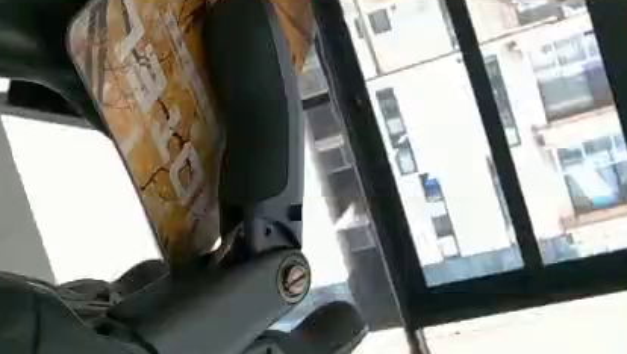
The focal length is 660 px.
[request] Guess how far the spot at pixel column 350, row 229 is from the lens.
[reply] 3.71 metres
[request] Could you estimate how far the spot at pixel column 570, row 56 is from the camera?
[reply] 3.23 metres
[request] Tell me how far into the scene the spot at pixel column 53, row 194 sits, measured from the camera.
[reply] 3.21 metres
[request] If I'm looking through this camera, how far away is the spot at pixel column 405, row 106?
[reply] 3.49 metres
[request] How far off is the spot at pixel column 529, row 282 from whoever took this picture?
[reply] 3.37 metres
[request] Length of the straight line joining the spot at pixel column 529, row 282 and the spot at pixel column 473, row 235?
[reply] 0.34 metres
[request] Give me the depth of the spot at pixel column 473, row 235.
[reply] 3.47 metres
